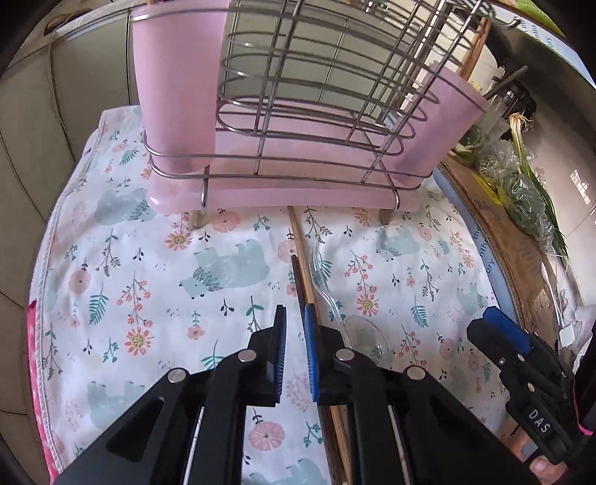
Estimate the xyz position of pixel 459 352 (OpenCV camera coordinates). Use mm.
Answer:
(164, 99, 173)

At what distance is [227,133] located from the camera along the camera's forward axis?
184 millimetres

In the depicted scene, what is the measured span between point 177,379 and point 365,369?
0.066m

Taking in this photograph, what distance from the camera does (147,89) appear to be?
85 mm

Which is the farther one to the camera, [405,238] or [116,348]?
[405,238]

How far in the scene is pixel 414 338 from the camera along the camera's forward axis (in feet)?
0.566

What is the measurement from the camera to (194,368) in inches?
4.90

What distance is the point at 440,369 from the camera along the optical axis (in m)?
0.159

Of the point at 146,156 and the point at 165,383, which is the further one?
the point at 146,156

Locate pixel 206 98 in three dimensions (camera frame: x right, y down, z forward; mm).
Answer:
(-55, -95, 109)

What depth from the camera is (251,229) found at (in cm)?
18.5

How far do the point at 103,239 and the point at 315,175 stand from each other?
19.1 cm

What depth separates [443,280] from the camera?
0.215 m

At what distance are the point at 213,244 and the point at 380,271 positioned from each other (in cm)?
14.5

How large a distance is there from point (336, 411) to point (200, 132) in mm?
207

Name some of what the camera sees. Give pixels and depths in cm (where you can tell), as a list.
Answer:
- floral cloth (148, 269): 14.6 cm
- wooden chopstick (300, 243): 18.6 cm
- wire rack (317, 111)
- clear plastic spoon (363, 334)
- dark chopstick (297, 280): 17.2 cm

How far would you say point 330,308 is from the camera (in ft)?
0.554

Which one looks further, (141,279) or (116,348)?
(141,279)
